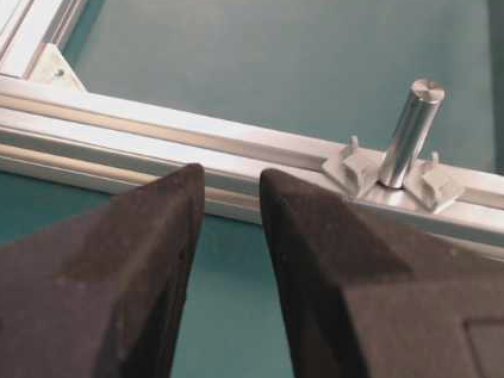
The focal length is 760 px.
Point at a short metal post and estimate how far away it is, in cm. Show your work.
Position in the image: (427, 92)
Edge pixels: (396, 127), (424, 139)
Size in pixels = sqrt((424 - 396)^2 + (139 - 127)^2) = 30 px
Actual size ≈ 1.1 cm
Distance from the camera = focal length * actual size / size in pixels = 760 * 1.1 / 30 = 27.9 cm
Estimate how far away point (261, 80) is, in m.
0.384
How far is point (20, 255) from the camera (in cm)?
9.1
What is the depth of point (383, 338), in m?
0.073
